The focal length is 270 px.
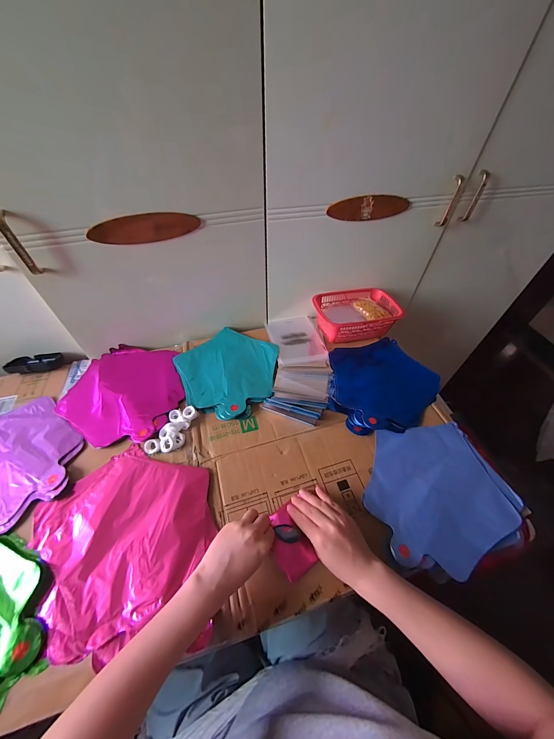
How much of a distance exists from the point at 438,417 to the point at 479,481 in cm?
13.5

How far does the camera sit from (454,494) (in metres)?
0.465

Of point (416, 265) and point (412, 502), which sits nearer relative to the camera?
point (412, 502)

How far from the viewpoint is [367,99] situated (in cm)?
52.8

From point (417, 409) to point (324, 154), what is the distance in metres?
0.596

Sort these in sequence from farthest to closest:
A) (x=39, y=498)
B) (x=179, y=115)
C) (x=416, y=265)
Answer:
1. (x=416, y=265)
2. (x=179, y=115)
3. (x=39, y=498)

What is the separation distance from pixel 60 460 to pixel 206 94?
2.609 feet

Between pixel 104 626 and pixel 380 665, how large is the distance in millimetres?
441

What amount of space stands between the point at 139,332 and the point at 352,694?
0.721 metres

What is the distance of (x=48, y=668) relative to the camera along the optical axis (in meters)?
0.328

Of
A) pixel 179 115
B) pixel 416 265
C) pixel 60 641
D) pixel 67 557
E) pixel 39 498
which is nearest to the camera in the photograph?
pixel 60 641

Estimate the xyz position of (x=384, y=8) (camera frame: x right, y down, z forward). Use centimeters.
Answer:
(18.1, -60.8, 45.0)

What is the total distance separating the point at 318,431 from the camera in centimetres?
53.9

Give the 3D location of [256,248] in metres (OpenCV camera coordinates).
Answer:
(-0.052, -0.309, 0.683)

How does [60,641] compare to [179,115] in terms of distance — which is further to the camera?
[179,115]

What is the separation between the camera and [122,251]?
1.783 feet

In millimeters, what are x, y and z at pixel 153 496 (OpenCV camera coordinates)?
(-205, 211, 446)

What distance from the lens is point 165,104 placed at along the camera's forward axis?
1.843 ft

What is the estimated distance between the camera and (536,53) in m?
0.481

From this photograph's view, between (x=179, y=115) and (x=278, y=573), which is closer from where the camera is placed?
(x=278, y=573)

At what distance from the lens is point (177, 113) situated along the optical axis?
0.578 meters

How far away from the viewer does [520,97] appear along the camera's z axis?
0.538 metres

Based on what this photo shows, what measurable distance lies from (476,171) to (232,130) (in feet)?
1.847
